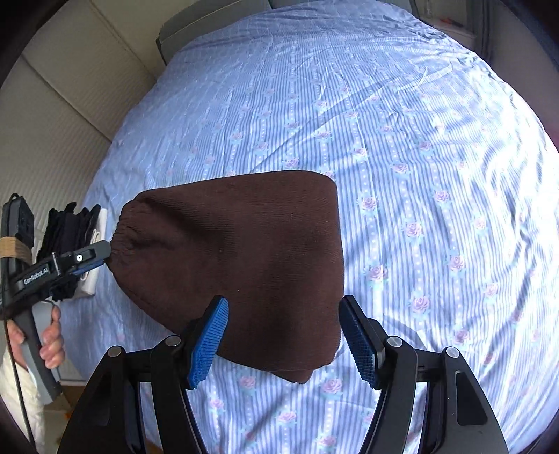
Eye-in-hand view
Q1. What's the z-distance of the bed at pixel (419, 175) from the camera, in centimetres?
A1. About 23.6 cm.

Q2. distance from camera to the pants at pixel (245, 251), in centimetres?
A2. About 18.9 cm.

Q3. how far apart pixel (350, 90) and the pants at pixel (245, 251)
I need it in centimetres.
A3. About 36.4 cm.

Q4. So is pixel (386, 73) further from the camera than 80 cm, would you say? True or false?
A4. False.

